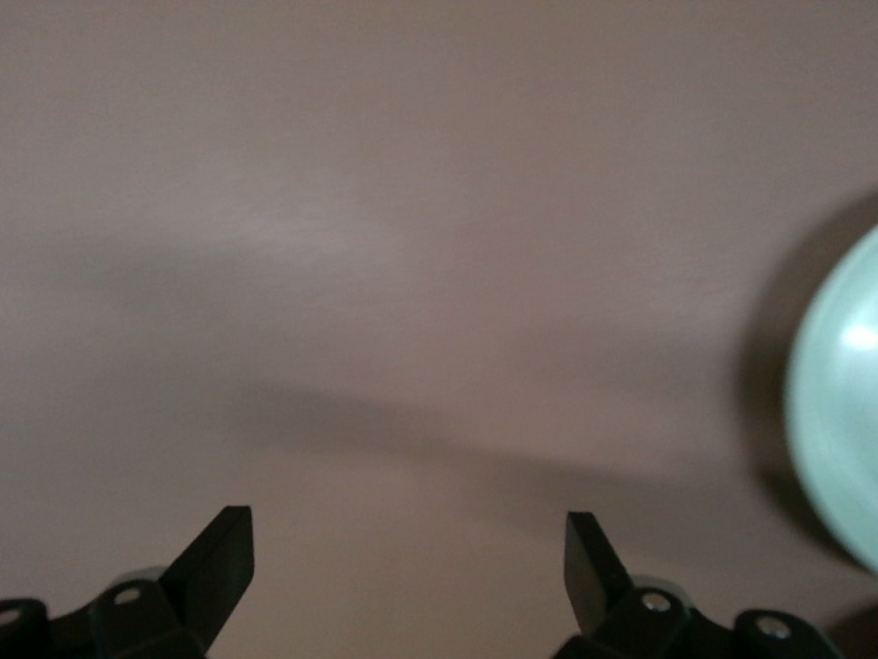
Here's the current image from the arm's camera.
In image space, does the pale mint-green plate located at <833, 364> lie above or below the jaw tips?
above

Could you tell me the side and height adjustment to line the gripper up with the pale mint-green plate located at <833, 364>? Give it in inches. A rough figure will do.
right: 7, up: 2

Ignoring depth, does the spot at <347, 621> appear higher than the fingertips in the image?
no

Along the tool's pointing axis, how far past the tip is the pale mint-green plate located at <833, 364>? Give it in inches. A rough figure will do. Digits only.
3

